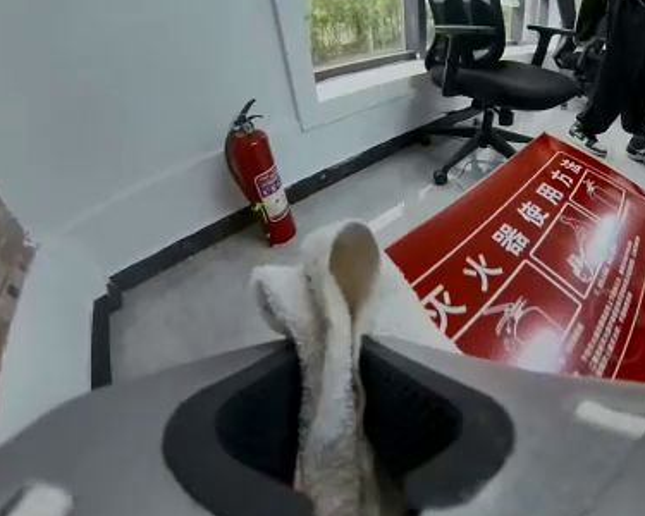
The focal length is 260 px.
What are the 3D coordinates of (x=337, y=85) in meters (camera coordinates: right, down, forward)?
(0.069, -0.772, 1.000)

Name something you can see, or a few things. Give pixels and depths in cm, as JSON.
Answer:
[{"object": "cloth", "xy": [334, 367], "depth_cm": 9.6}, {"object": "red box", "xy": [559, 265], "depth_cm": 14.1}]

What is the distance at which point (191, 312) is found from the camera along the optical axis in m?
0.819

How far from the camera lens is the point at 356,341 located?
0.335 feet

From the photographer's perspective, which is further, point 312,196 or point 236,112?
point 312,196

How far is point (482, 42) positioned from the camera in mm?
840

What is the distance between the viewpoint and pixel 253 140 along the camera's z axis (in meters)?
0.677

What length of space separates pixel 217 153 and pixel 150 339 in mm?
662

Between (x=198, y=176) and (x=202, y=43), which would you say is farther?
(x=198, y=176)

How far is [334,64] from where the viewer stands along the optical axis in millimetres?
1108

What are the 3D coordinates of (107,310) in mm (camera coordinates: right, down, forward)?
(-794, 225, 822)

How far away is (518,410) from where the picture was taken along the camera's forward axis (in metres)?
0.049

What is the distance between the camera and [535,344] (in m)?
0.120

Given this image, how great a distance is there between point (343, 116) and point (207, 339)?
96.3cm

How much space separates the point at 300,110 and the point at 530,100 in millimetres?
830

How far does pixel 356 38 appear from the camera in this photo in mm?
1074

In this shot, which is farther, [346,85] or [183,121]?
[346,85]

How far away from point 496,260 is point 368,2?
1.578 meters
